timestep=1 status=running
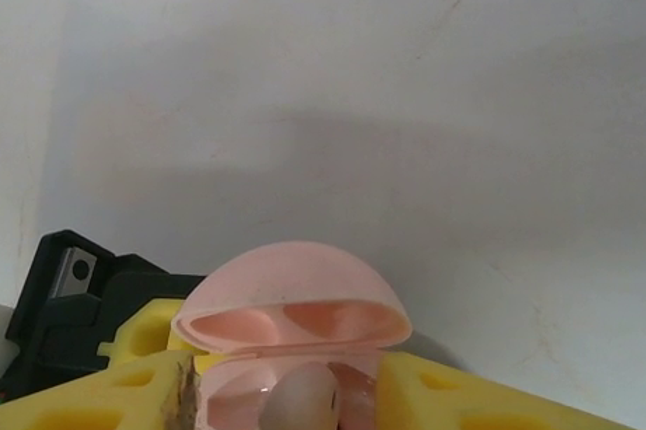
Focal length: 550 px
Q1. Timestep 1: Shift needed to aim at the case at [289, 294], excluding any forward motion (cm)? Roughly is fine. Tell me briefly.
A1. The move is 0 cm right and 1 cm up.

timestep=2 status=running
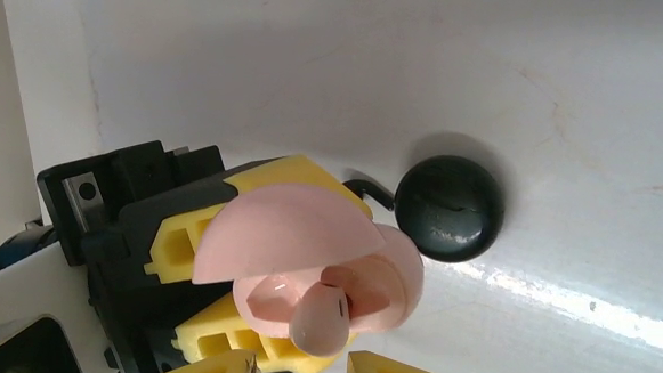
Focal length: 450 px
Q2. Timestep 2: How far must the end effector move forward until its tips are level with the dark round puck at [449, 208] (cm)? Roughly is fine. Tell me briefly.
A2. 11 cm ahead.

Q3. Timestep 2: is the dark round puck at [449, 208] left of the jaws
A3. no

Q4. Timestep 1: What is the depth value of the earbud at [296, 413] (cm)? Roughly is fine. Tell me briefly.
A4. That's 9 cm.

